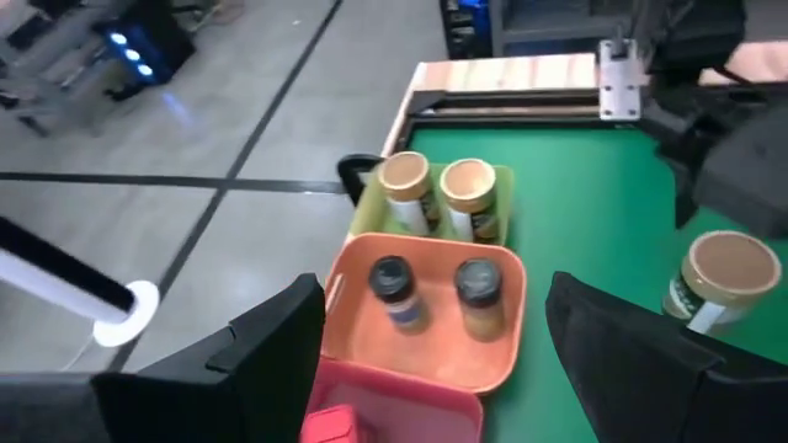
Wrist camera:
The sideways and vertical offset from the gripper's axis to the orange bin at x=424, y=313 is 1.8 cm right and 18.4 cm down.
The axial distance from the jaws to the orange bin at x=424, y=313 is 28.2 cm.
